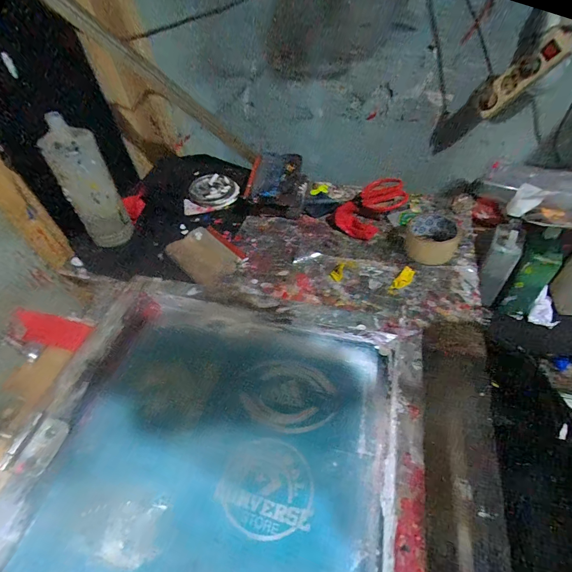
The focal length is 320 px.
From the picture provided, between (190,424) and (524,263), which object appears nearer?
(190,424)

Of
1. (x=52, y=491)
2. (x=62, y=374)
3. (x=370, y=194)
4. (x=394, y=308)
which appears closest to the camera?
(x=52, y=491)

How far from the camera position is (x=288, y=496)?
0.361 metres

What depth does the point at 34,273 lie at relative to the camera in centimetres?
55.7

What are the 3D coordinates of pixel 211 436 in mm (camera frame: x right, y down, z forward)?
(-94, 189, 406)

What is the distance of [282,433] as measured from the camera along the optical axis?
406 millimetres

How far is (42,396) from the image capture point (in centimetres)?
41.0

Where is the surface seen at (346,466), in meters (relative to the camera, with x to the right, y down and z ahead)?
(0.071, 0.211, 0.377)

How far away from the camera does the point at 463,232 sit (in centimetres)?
59.7

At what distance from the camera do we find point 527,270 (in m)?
0.702

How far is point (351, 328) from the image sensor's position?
1.496 feet

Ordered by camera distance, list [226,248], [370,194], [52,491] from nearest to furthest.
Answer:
1. [52,491]
2. [226,248]
3. [370,194]

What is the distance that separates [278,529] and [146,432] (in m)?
0.198

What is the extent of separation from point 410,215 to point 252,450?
0.515 meters

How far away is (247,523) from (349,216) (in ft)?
1.690

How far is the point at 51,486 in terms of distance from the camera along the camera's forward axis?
1.241 feet

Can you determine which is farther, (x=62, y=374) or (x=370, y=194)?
(x=370, y=194)

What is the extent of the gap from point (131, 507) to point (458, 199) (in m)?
0.717

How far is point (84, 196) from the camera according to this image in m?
0.548

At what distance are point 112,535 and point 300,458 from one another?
0.217 m

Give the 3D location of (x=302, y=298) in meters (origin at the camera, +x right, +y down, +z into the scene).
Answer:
(0.027, 0.021, 0.537)

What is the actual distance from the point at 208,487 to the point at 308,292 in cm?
30.8

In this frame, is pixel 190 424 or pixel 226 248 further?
pixel 226 248
